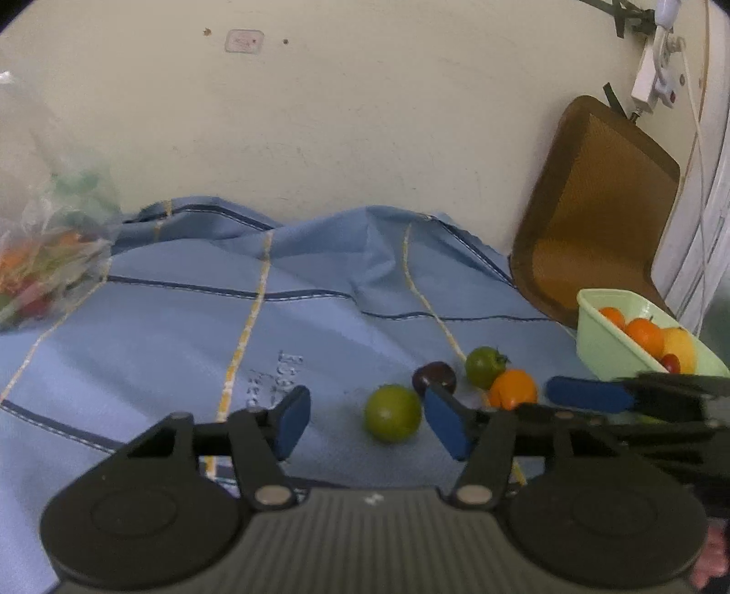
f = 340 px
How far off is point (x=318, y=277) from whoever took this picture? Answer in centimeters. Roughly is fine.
30 centimeters, roughly.

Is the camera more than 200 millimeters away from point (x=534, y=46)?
Yes.

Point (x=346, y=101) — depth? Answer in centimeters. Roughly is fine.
28 centimeters.

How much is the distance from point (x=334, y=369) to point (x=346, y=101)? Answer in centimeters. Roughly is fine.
That's roughly 25 centimeters.

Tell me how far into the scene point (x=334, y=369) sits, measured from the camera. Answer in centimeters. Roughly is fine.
Estimated at 21 centimeters.

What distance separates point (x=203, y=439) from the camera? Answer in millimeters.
Maybe 87 millimeters.

